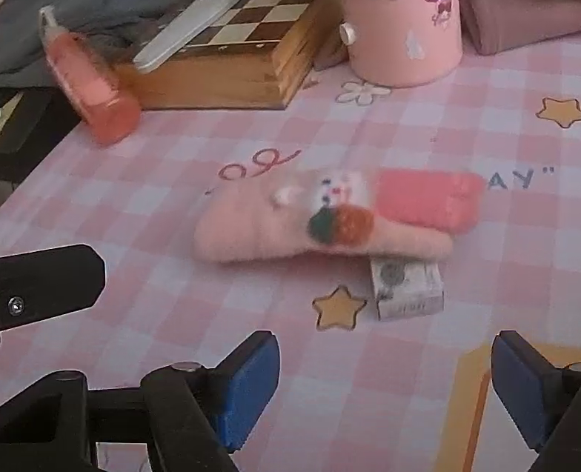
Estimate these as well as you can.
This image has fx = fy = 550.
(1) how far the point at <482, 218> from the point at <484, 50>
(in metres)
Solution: roughly 0.169 m
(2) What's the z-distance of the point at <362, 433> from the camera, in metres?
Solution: roughly 0.211 m
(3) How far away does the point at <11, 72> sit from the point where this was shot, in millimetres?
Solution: roughly 495 mm
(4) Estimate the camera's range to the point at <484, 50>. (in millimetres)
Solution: roughly 374 mm
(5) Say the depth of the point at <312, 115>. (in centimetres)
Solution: roughly 37.2 cm
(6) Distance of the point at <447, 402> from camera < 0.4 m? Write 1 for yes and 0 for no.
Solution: 1
